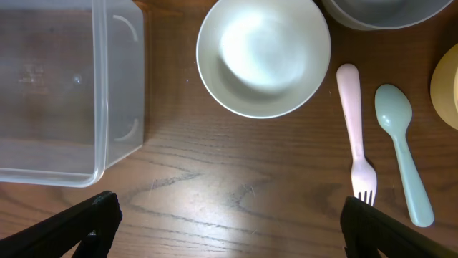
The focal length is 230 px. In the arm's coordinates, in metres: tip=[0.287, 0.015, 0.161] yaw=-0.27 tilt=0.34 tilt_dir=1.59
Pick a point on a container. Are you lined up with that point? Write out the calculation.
Container: pixel (72, 49)
Going straight down, the gripper lands at: (242, 144)
Error right in the image: about -0.203 m
Error up in the image: about 0.109 m
Image right, in the arm's axes = (cos(yaw), sin(yaw)) = (cos(-0.27), sin(-0.27)) = (0.964, -0.267)
Image up, in the arm's axes = (-sin(yaw), cos(yaw)) = (0.267, 0.964)
Move = error right * image right + error up * image up = -0.203 * (0.964, -0.267) + 0.109 * (0.267, 0.964) = (-0.167, 0.159) m
New position = tip + move = (0.287, 0.015) + (-0.167, 0.159) = (0.120, 0.174) m
Distance to move = sqrt((-0.167)^2 + 0.159^2) = 0.231 m
Lined up (within 0.02 m)? 0.231 >= 0.02, so no
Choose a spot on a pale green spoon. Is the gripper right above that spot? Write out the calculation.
Pale green spoon: pixel (393, 107)
Going straight down, the gripper lands at: (242, 144)
Error right in the image: about 0.154 m
Error up in the image: about 0.043 m
Image right, in the arm's axes = (cos(yaw), sin(yaw)) = (cos(-0.27), sin(-0.27)) = (0.964, -0.267)
Image up, in the arm's axes = (-sin(yaw), cos(yaw)) = (0.267, 0.964)
Move = error right * image right + error up * image up = 0.154 * (0.964, -0.267) + 0.043 * (0.267, 0.964) = (0.160, 0.000) m
New position = tip + move = (0.287, 0.015) + (0.160, 0.000) = (0.447, 0.015) m
Distance to move = sqrt(0.160^2 + 0.000^2) = 0.160 m
Lined up (within 0.02 m)? 0.160 >= 0.02, so no
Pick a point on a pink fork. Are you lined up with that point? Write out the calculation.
Pink fork: pixel (363, 172)
Going straight down, the gripper lands at: (242, 144)
Error right in the image: about 0.130 m
Error up in the image: about -0.027 m
Image right, in the arm's axes = (cos(yaw), sin(yaw)) = (cos(-0.27), sin(-0.27)) = (0.964, -0.267)
Image up, in the arm's axes = (-sin(yaw), cos(yaw)) = (0.267, 0.964)
Move = error right * image right + error up * image up = 0.130 * (0.964, -0.267) + (-0.027) * (0.267, 0.964) = (0.118, -0.061) m
New position = tip + move = (0.287, 0.015) + (0.118, -0.061) = (0.405, -0.046) m
Distance to move = sqrt(0.118^2 + (-0.061)^2) = 0.133 m
Lined up (within 0.02 m)? 0.133 >= 0.02, so no
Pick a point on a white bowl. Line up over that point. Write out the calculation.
White bowl: pixel (262, 50)
Going straight down, the gripper lands at: (242, 144)
Error right in the image: about 0.020 m
Error up in the image: about 0.102 m
Image right, in the arm's axes = (cos(yaw), sin(yaw)) = (cos(-0.27), sin(-0.27)) = (0.964, -0.267)
Image up, in the arm's axes = (-sin(yaw), cos(yaw)) = (0.267, 0.964)
Move = error right * image right + error up * image up = 0.020 * (0.964, -0.267) + 0.102 * (0.267, 0.964) = (0.047, 0.093) m
New position = tip + move = (0.287, 0.015) + (0.047, 0.093) = (0.334, 0.108) m
Distance to move = sqrt(0.047^2 + 0.093^2) = 0.104 m
Lined up before moving (within 0.02 m)? 0.104 >= 0.02, so no
